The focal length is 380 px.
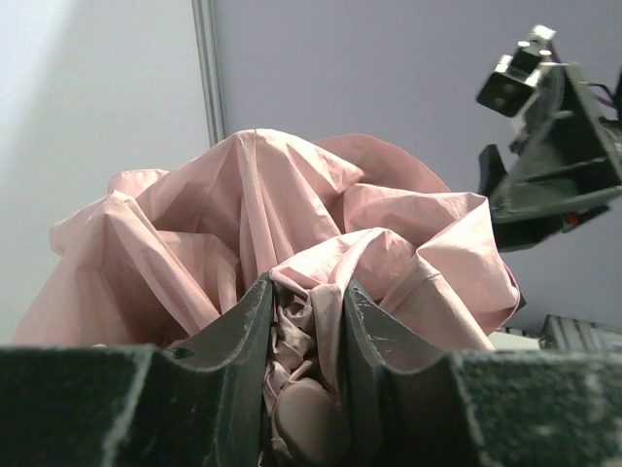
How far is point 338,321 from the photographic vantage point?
11.3cm

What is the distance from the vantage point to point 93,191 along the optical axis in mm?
577

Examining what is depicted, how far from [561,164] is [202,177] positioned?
0.219 meters

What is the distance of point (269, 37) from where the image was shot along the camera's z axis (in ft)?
2.421

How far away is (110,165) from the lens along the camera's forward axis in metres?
0.601

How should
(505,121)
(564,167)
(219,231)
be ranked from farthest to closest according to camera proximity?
(505,121)
(564,167)
(219,231)

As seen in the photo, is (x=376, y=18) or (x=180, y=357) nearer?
(x=180, y=357)

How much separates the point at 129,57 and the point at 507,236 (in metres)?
0.612

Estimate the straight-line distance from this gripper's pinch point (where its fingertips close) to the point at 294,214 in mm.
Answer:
42

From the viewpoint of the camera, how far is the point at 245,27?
74.6cm

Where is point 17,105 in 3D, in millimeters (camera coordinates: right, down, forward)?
(-355, -149, 463)

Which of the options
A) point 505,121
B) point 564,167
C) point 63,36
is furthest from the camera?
point 505,121

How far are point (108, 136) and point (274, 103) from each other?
33.4 centimetres

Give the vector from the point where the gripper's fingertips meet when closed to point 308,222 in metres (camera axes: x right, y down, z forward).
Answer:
(0.001, -0.021, 0.031)

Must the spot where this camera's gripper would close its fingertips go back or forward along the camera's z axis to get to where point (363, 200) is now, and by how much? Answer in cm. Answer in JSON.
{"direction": "forward", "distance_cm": 4.3}

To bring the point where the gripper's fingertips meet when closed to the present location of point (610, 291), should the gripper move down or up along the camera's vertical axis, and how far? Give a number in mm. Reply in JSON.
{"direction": "down", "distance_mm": 102}

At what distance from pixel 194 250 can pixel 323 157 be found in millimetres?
81

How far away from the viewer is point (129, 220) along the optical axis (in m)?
0.158

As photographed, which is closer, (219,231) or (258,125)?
(219,231)

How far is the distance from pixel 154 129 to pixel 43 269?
0.296 meters

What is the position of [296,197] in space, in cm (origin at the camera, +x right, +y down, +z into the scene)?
(-0.6, -1.6, 18.3)

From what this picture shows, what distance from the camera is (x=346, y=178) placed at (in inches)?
7.95

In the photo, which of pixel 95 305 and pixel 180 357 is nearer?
pixel 180 357

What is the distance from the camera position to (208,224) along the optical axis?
19.1 centimetres

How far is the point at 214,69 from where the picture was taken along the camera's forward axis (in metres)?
0.790

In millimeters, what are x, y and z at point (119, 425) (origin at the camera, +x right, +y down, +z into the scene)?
(-16, 17, 32)

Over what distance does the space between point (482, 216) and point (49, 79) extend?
0.560 m
